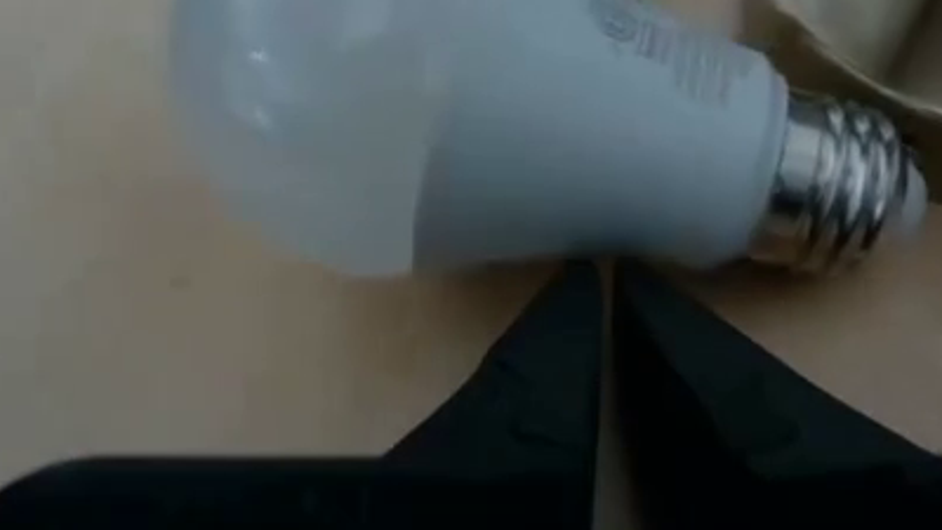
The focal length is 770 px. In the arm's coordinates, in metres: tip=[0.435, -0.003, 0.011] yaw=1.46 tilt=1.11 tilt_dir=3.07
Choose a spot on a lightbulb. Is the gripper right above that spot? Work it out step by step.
Lightbulb: pixel (476, 85)
Going straight down, the gripper lands at: (601, 294)
Offset right in the picture ≈ -0.012 m
Offset up in the picture ≈ 0.004 m
Picture right, in the arm's axes = (cos(yaw), sin(yaw)) = (cos(1.46), sin(1.46)) = (0.111, 0.994)
Picture up, in the arm's axes = (-sin(yaw), cos(yaw)) = (-0.994, 0.111)
Move = offset right × picture right + offset up × picture up = -0.012 × (0.111, 0.994) + 0.004 × (-0.994, 0.111) = (-0.005, -0.011) m
New position = tip + move = (0.435, -0.003) + (-0.005, -0.011) = (0.430, -0.014) m
Distance to move = √((-0.005)² + (-0.011)²) = 0.012 m
Lined up (within 0.02 m)? 0.012 < 0.02, so yes
